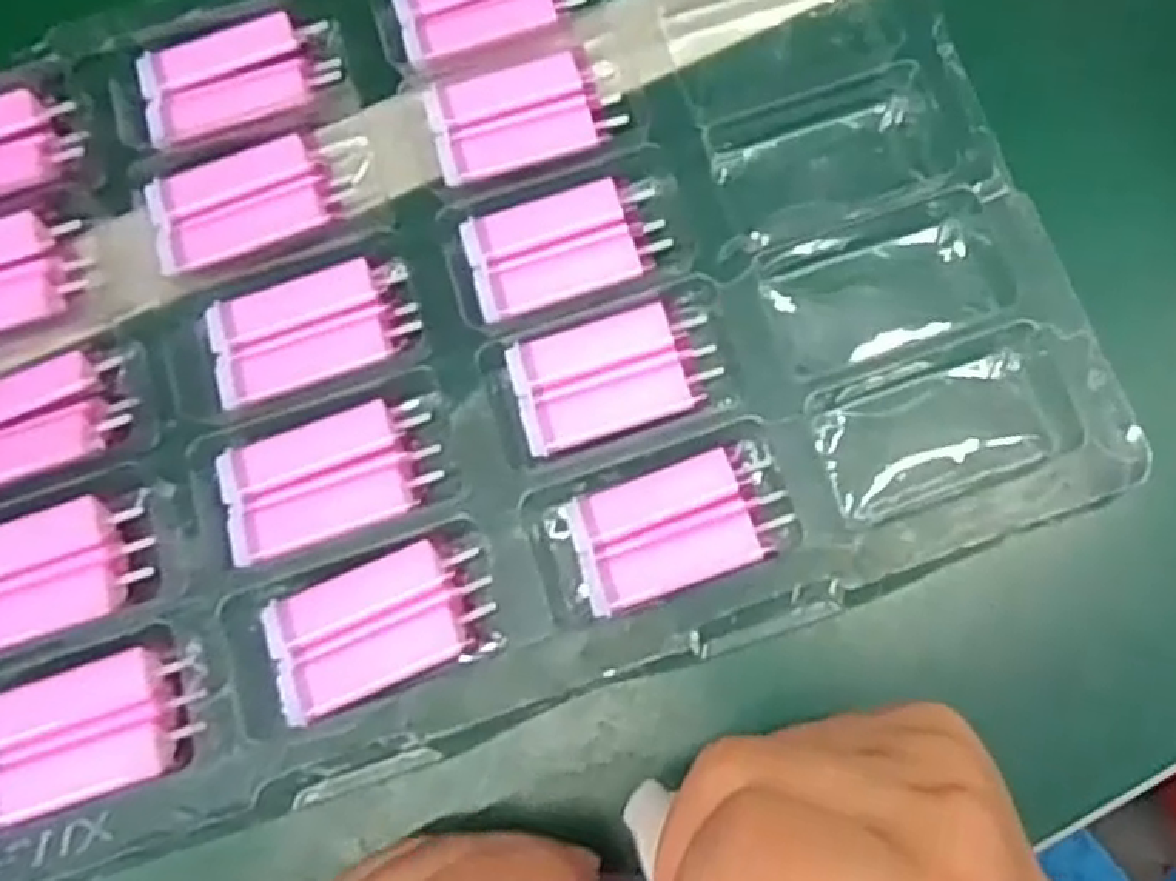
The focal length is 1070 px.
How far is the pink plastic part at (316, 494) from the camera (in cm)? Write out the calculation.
Edges: (225, 518), (440, 444)
Actual size: about 7.7 cm
Size in pixels = sqrt((440 - 225)^2 + (518 - 444)^2) = 227 px
Depth = focal length * actual size / size in pixels = 1070 * 7.7 / 227 = 36.3 cm
